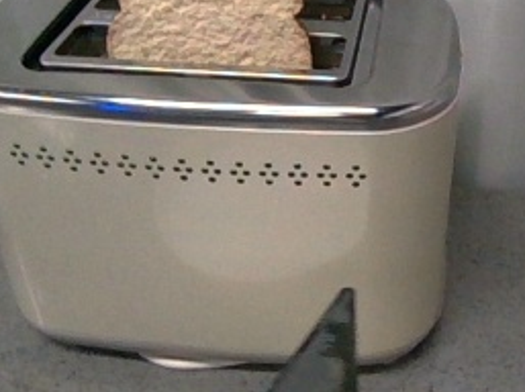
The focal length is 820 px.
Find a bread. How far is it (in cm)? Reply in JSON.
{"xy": [205, 5], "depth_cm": 39.9}
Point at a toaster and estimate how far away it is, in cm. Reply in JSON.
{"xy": [182, 211], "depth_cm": 39.4}
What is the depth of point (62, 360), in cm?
47.0
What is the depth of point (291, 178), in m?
0.379
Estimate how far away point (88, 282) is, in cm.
42.9
